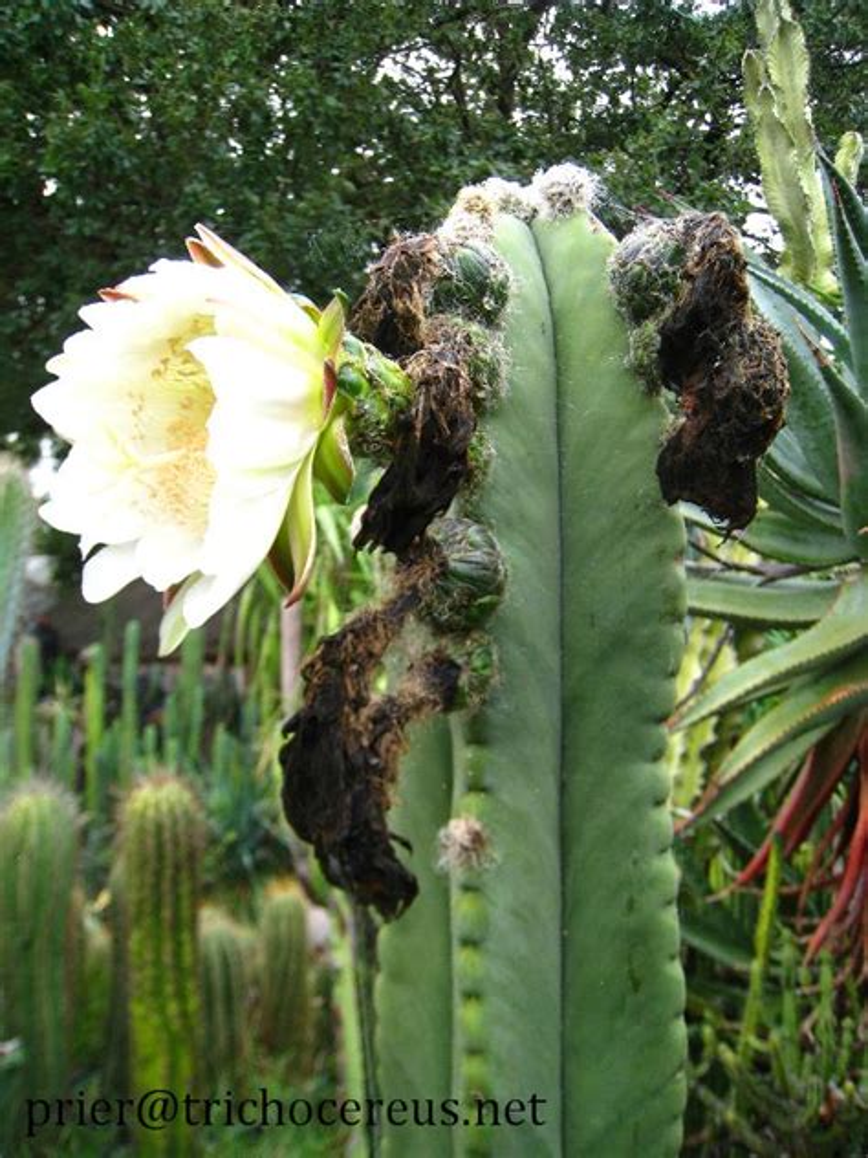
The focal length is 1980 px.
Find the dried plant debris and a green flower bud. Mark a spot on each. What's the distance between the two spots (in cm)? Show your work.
Dried plant debris: at (365, 742), depth ≈ 75.7 cm
Green flower bud: at (464, 576), depth ≈ 76.8 cm
Gap in the image plane ≈ 7.4 cm
Depth gap = 76.8 - 75.7 = 1.1 cm
Distance = √(gap in the image plane² + depth gap²) = √(7.4² + 1.1²) = 7.5 cm
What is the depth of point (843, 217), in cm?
103.6
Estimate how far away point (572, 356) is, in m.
0.825
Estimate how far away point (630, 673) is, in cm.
79.3
